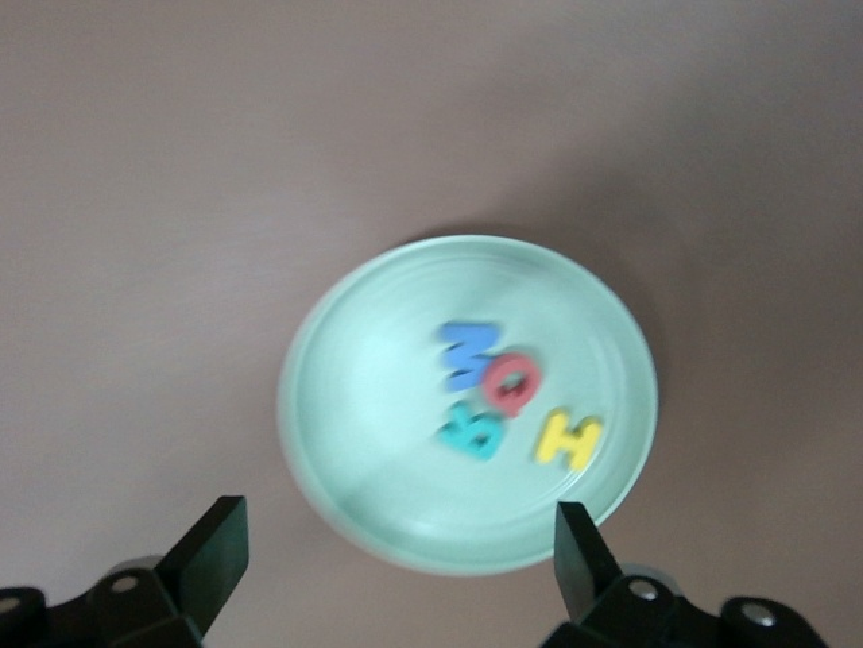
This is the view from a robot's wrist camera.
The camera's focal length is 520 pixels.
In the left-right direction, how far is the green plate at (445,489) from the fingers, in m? 0.016 m right
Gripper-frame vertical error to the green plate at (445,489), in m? 0.048 m down
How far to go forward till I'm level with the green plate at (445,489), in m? approx. 0.150 m
